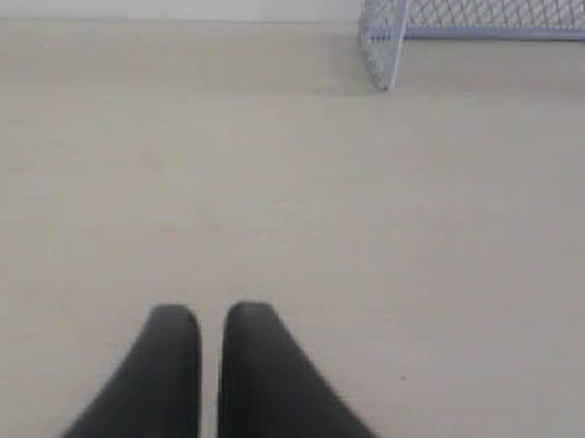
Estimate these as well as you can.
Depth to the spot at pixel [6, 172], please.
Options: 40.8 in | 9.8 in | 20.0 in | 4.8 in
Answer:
20.0 in
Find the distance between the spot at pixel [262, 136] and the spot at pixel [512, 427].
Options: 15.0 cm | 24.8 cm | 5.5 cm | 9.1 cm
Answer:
24.8 cm
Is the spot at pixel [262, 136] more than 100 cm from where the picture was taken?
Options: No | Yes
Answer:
No
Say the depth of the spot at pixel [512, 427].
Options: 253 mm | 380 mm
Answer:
380 mm
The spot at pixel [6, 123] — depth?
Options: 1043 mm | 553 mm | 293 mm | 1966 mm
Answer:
553 mm
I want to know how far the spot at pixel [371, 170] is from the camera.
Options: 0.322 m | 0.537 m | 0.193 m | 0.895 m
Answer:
0.537 m
